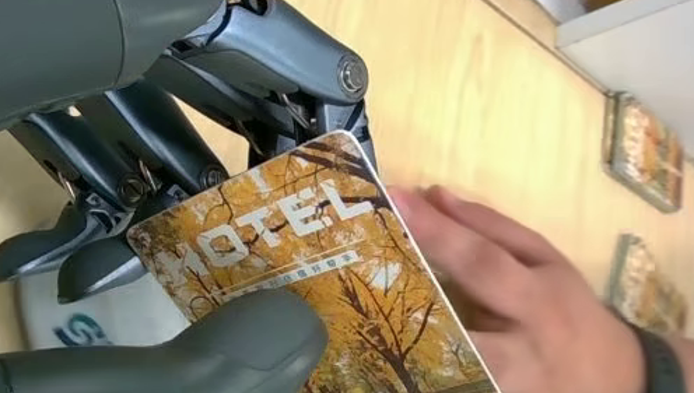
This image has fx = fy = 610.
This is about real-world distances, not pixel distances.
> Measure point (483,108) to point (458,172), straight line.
Straight line: 4.1 centimetres.
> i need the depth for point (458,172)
It's roughly 28.6 centimetres from the lens.
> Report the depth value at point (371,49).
It's about 26.1 centimetres away.
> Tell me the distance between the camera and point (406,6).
Estimated at 28.0 centimetres.
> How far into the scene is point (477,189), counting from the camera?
Depth: 29.4 centimetres.
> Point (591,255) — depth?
Point (591,255) sits about 34.9 centimetres away.
